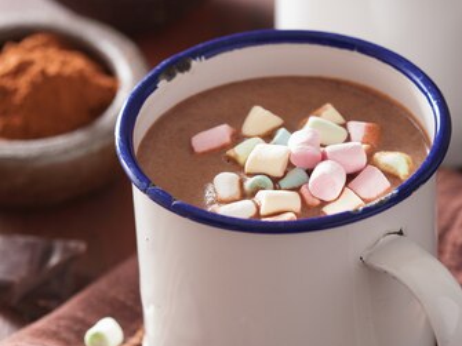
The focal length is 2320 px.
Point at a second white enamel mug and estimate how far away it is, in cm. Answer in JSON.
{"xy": [432, 2], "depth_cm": 67.1}
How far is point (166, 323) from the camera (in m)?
0.60
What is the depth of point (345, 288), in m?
0.58
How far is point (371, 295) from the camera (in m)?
0.58
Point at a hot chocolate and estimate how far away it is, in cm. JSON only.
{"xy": [284, 148], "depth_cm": 59.9}
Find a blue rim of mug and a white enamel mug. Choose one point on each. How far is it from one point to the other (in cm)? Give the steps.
Blue rim of mug: pixel (268, 40), depth ≈ 62.4 cm
White enamel mug: pixel (299, 276), depth ≈ 57.3 cm
Difference across the image ≈ 6.3 cm
Depth difference = 62.4 - 57.3 = 5.1 cm
Straight-line distance = sqrt(difference across the image^2 + depth difference^2) = sqrt(6.3^2 + 5.1^2) = 8.1 cm
